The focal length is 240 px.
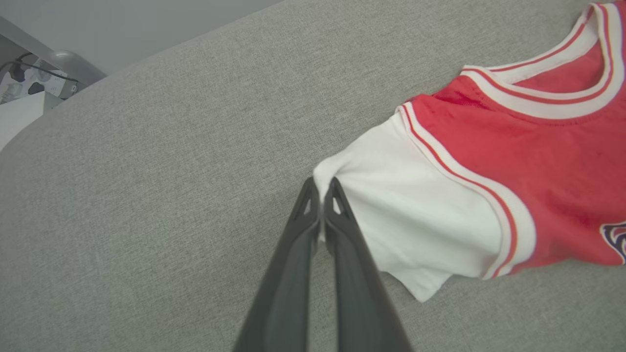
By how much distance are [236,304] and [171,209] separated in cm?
8.5

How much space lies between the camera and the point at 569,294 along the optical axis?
155 mm

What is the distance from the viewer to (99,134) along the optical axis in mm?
206

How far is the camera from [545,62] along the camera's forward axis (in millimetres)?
191

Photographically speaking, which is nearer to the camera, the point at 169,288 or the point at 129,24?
the point at 169,288

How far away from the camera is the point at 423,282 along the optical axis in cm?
15.3

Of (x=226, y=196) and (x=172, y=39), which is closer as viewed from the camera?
(x=226, y=196)

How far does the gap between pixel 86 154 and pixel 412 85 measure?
286 mm

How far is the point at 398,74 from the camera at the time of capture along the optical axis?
0.649 ft

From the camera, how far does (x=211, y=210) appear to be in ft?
0.579

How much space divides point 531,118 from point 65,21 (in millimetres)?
604

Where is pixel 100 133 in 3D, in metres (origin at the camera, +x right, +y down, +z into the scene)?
(-0.189, -0.031, 0.206)

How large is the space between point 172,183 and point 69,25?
39.8 centimetres

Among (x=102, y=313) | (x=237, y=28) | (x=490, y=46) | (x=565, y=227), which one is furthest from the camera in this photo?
(x=237, y=28)

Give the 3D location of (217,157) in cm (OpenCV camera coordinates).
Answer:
(-7.4, -0.8, 18.7)

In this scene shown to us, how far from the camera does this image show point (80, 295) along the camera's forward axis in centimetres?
17.0

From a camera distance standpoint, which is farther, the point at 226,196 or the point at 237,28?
the point at 237,28

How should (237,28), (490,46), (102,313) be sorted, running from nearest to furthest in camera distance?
(102,313) → (490,46) → (237,28)

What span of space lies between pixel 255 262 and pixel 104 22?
1.546 ft

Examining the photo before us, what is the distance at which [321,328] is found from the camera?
0.154 metres

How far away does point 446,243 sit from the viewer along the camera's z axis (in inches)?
5.54

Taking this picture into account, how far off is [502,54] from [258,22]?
226 mm

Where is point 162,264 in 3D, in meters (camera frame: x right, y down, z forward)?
(-0.109, 0.071, 0.170)
